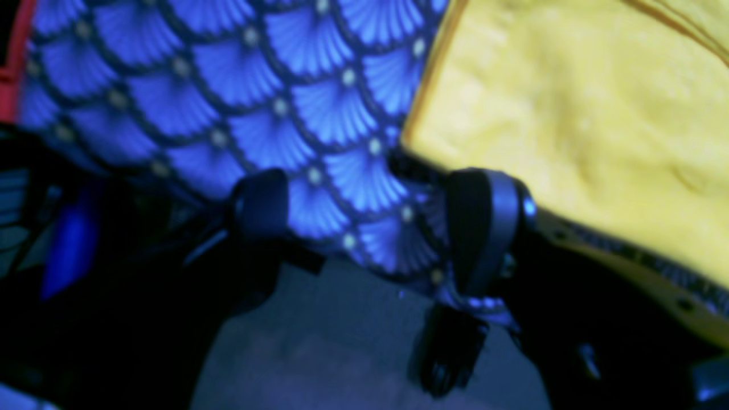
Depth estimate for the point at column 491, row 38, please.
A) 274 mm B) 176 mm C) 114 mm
C
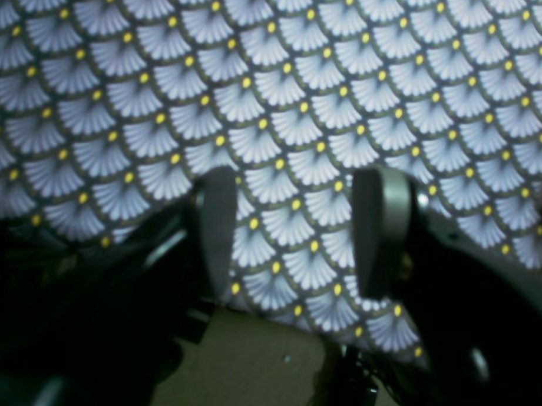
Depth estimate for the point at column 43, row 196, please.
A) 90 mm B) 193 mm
B
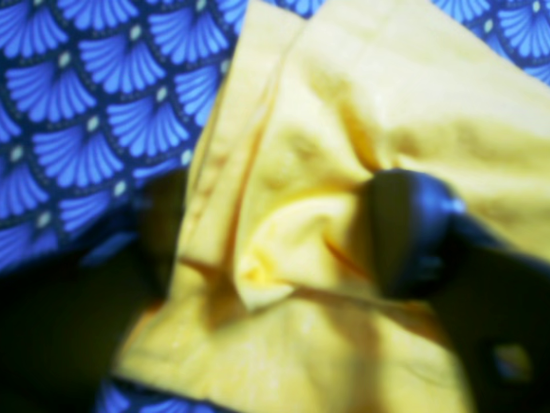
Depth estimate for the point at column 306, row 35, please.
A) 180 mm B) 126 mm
B
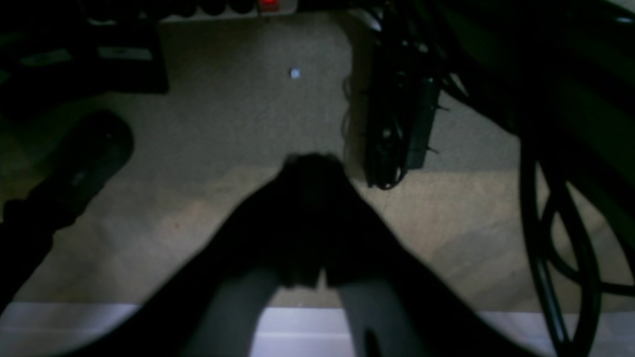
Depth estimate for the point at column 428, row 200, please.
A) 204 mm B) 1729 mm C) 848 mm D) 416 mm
C
